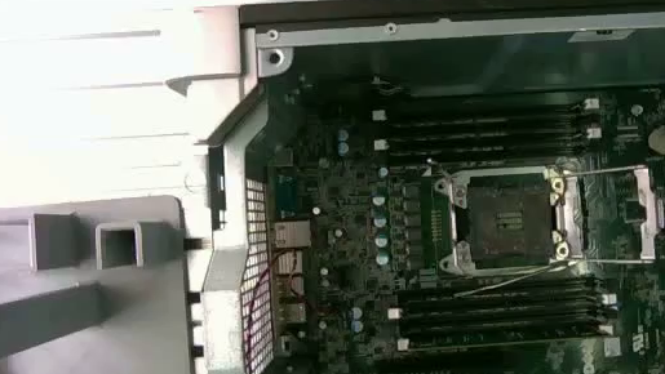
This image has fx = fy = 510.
In this image, is the socket narrower than 0.03 m? (yes/no)
no
Could you work out the distance between the socket near (504, 226) and the green motherboard near (362, 275)? Answer in m.
approx. 0.106 m
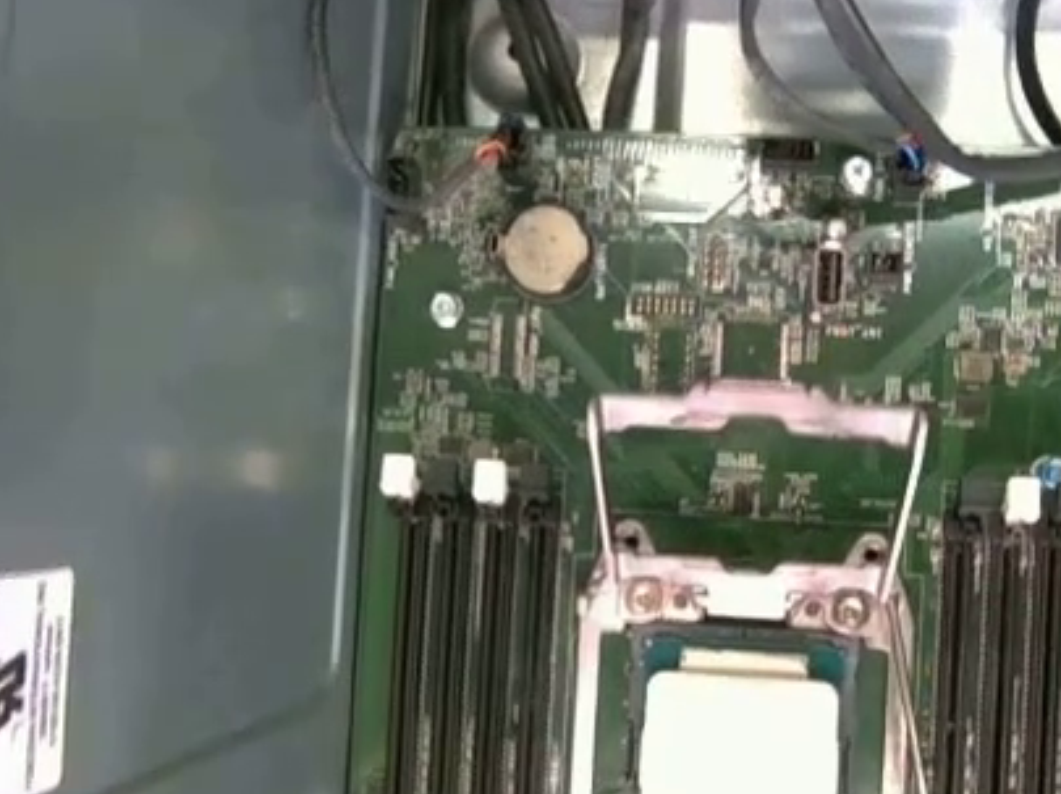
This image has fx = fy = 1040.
In this image, is the round coin battery narrower than 0.04 m? (yes/no)
yes
